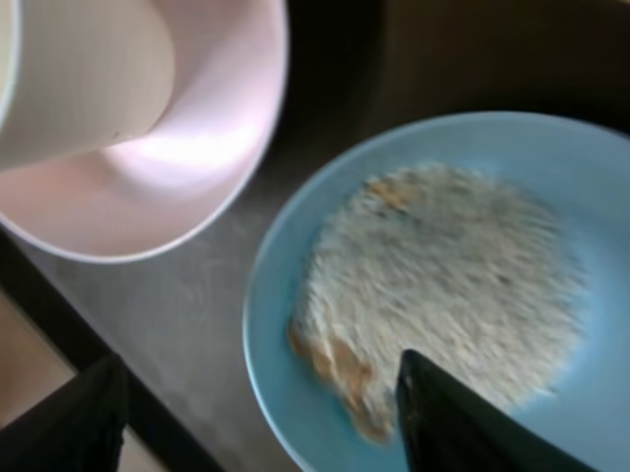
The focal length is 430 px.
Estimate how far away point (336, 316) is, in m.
0.168
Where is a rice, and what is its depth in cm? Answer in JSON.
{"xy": [442, 274], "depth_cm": 15.4}
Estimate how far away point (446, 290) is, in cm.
15.5
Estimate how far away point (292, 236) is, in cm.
15.5
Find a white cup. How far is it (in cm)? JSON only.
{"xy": [49, 79], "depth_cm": 9.4}
